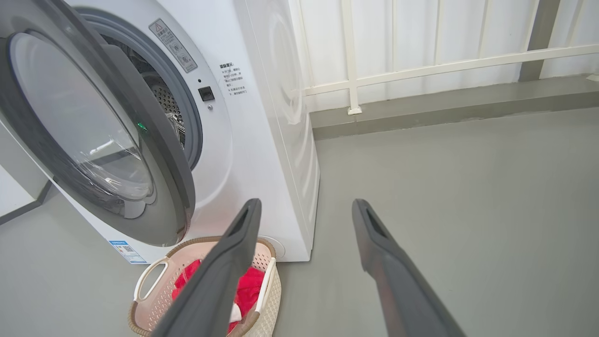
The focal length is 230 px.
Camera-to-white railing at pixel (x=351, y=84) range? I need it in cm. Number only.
121.3
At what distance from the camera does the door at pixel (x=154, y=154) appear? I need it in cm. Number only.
27.6
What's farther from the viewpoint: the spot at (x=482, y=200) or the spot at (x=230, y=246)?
spot at (x=482, y=200)
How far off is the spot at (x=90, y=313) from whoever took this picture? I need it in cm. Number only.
63.9
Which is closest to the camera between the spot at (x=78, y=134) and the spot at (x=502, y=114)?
spot at (x=78, y=134)
